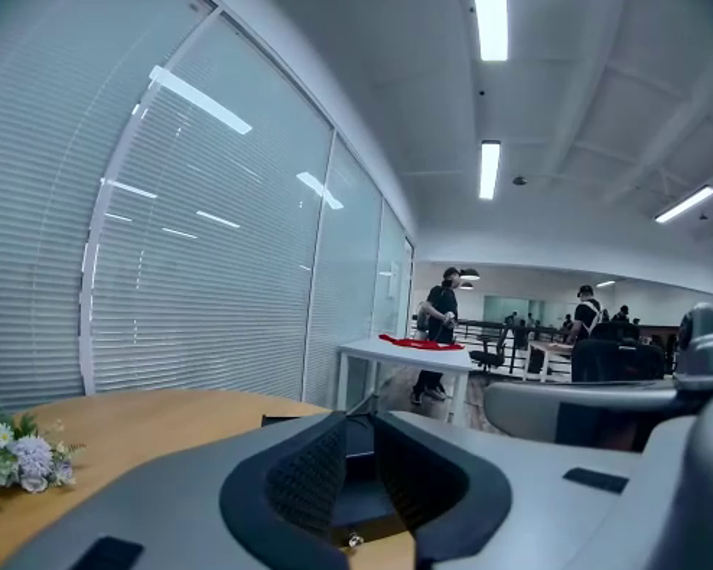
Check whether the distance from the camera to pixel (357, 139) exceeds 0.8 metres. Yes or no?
yes

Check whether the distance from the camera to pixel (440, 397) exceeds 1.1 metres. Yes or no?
yes

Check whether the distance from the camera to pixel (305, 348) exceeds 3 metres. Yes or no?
no

